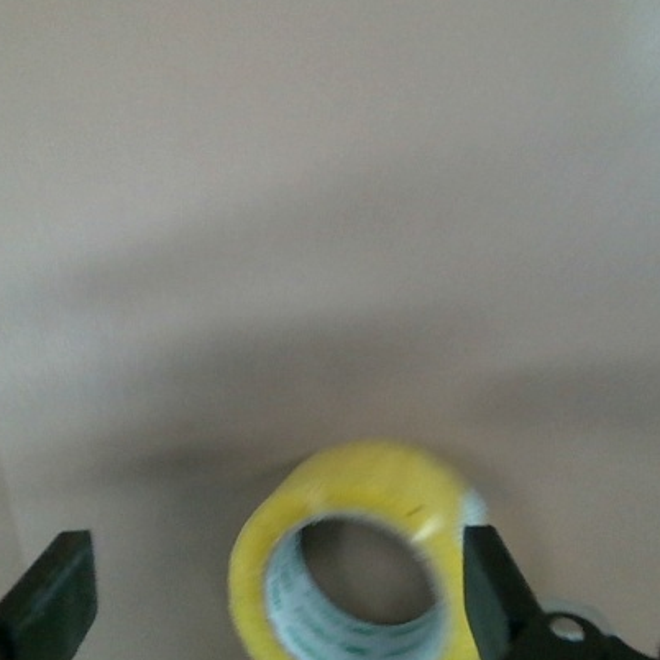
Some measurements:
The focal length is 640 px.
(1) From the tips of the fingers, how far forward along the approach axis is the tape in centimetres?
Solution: 11.5
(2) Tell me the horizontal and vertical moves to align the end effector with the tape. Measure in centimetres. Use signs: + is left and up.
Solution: [-0.6, -11.2]
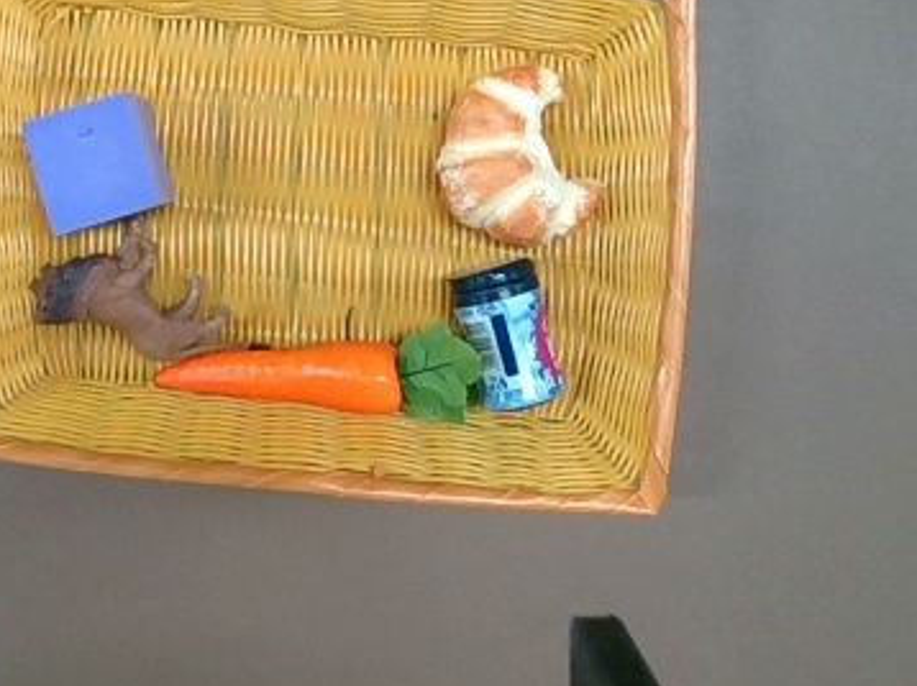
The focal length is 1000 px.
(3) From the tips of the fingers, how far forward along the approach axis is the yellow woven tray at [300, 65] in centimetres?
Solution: 42.3
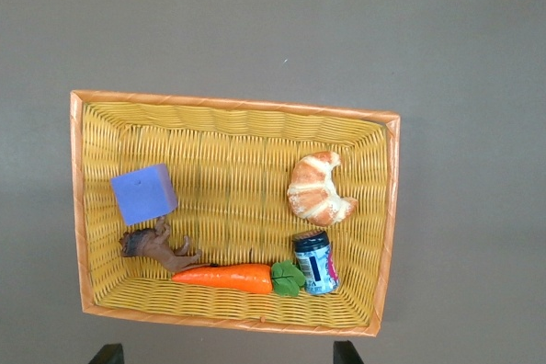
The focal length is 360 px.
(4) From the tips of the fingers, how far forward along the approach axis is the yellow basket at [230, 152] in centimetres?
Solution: 33.5
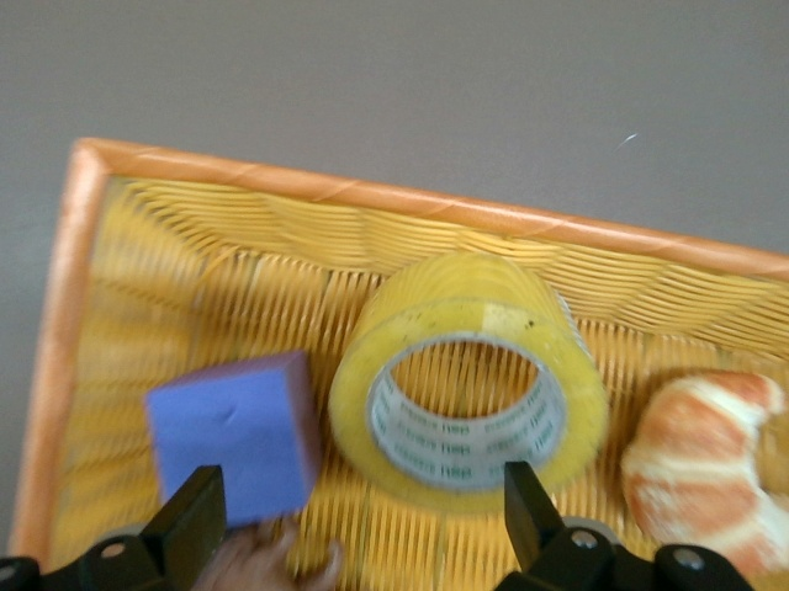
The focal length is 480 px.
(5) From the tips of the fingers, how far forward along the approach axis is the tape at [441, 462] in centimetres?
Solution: 5.7
